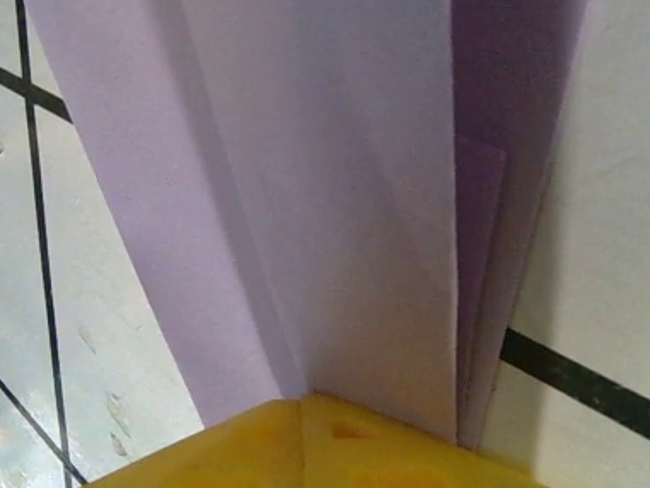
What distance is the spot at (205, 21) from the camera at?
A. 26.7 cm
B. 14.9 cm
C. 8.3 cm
C. 8.3 cm
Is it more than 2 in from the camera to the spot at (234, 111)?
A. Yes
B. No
A. Yes
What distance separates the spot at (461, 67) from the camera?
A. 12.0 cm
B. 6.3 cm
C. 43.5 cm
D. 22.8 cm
B. 6.3 cm
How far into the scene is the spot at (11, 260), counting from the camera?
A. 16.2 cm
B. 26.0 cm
A. 16.2 cm
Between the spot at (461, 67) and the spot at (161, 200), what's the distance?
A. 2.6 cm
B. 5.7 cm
B. 5.7 cm
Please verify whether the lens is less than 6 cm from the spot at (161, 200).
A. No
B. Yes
A. No
